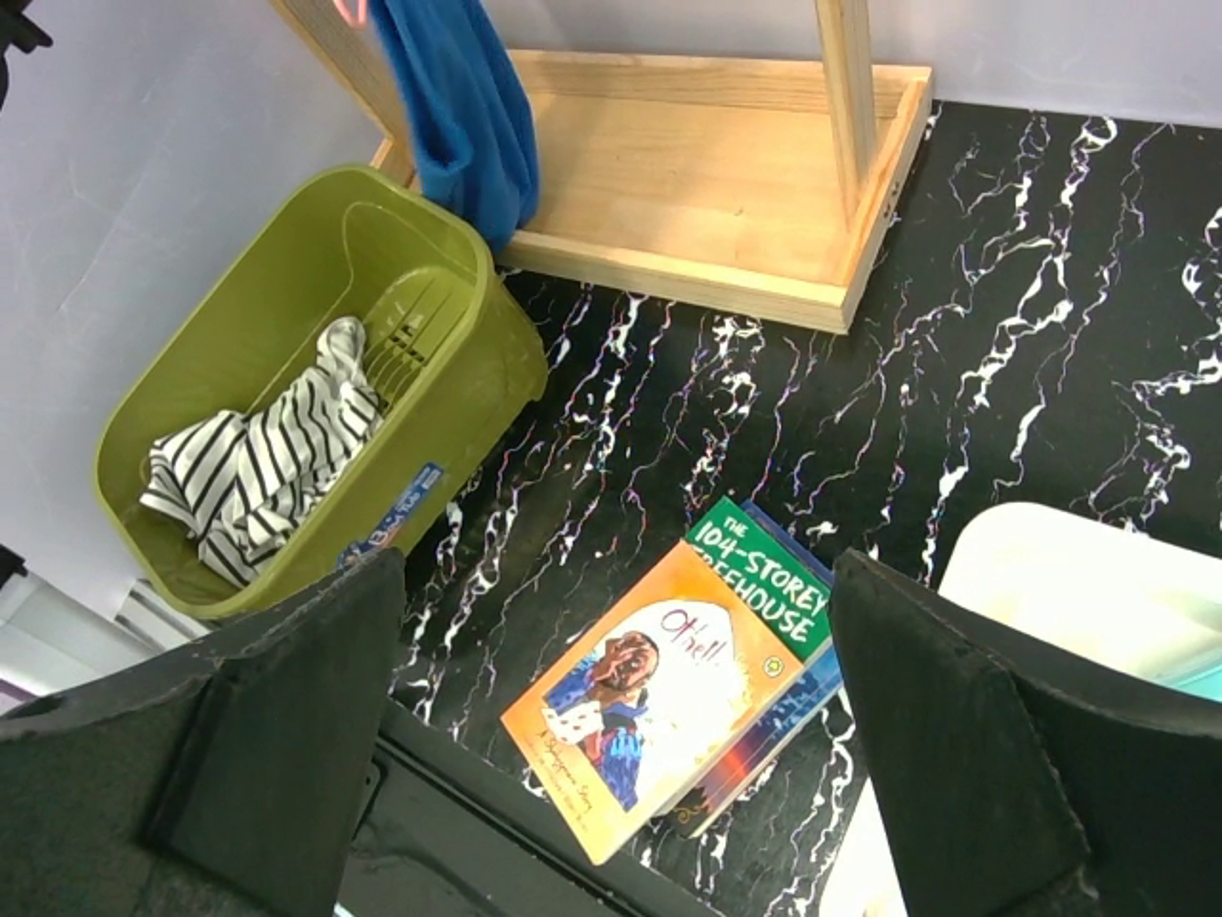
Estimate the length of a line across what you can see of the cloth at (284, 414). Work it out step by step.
Real size ~ 26.1 cm
Edge pixels: (189, 528), (361, 325)
Size in the image = sqrt((361 - 189)**2 + (528 - 325)**2) = 266 px
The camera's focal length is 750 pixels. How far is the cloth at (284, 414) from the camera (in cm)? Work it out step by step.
Distance = focal length * real size / size in the image = 750 * 26.1 / 266 = 73.6 cm
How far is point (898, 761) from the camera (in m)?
0.110
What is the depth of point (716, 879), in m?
0.534
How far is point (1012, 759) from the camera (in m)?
0.078
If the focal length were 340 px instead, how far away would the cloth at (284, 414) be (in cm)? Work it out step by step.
Distance = focal length * real size / size in the image = 340 * 26.1 / 266 = 33.4 cm
